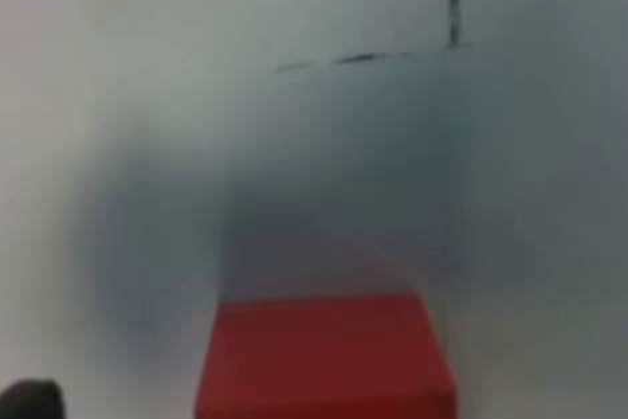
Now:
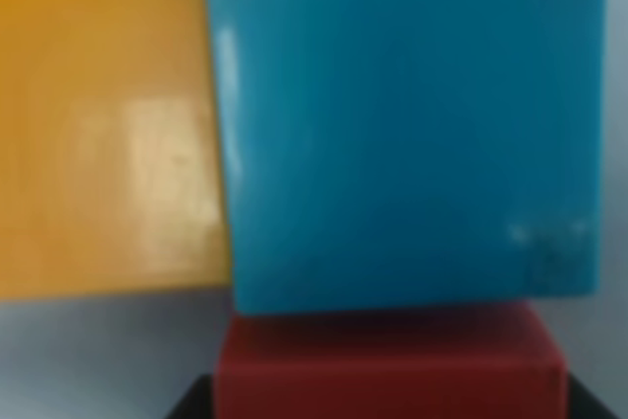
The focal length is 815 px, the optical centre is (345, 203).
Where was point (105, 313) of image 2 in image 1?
out of view
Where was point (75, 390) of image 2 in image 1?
out of view
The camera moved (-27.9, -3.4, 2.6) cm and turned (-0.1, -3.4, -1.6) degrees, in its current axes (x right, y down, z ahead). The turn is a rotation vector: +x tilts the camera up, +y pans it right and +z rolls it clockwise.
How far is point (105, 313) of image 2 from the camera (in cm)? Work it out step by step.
Match in image 1: out of view, so can't triangulate
Depth by eye ~ 13.0 cm
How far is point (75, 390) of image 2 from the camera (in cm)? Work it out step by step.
Match in image 1: out of view, so can't triangulate
Depth by eye ~ 13.2 cm
